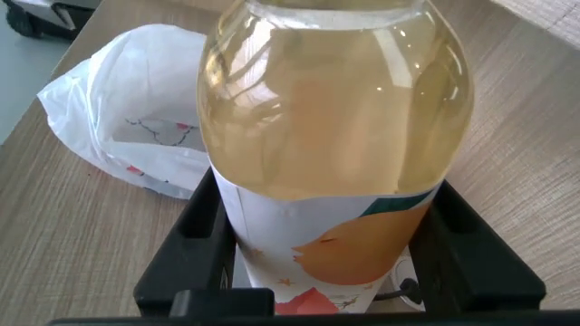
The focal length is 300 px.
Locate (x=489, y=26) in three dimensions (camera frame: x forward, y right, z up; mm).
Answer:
(329, 224, 151)

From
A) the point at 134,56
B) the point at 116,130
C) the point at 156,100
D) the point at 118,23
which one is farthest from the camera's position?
the point at 118,23

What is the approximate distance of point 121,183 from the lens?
10.76 inches

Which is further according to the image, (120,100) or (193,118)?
(193,118)

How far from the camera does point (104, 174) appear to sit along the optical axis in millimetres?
273

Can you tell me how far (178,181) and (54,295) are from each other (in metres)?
0.11

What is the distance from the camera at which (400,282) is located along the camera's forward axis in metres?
0.29

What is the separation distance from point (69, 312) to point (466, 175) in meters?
0.39

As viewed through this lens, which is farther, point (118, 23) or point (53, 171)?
point (118, 23)

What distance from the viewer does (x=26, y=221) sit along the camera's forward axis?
0.22 meters

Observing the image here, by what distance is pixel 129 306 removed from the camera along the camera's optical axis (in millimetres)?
210

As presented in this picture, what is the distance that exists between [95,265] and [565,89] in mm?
418

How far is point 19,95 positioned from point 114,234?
4.484 feet

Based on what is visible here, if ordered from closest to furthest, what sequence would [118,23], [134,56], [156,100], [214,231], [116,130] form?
[214,231] → [116,130] → [134,56] → [156,100] → [118,23]

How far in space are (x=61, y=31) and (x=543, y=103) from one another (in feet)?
6.04

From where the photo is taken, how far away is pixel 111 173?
0.892ft

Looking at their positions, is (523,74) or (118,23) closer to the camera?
(523,74)

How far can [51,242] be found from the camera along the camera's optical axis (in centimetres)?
22.0

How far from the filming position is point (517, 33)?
0.30 metres

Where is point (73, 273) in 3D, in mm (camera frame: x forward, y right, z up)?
(211, -155, -80)

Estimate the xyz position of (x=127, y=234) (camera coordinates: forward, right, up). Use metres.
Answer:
(0.243, -0.134, -0.060)

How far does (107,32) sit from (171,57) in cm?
19.4

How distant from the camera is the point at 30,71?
1.27 meters
